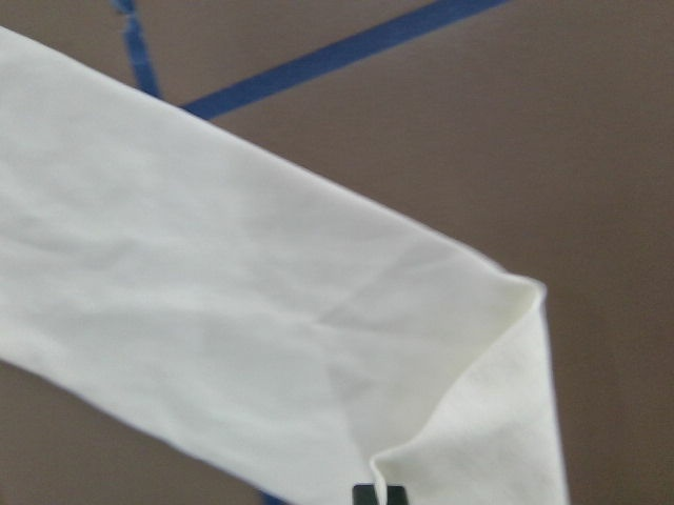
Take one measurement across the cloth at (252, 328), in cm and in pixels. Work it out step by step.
Real size ≈ 13.4 cm
Opposite edges: (192, 455), (324, 179)
Size in the image = √((324 - 192)² + (455 - 179)²) = 306 px
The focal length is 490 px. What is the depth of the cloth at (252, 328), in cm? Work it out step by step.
Distance from the camera = focal length · real size / size in the image = 490 · 13.4 / 306 = 21.5 cm
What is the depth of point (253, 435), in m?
0.206
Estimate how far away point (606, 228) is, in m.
0.171
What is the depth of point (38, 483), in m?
0.237
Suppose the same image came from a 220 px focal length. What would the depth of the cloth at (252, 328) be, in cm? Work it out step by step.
Distance from the camera = focal length · real size / size in the image = 220 · 13.4 / 306 = 9.6 cm
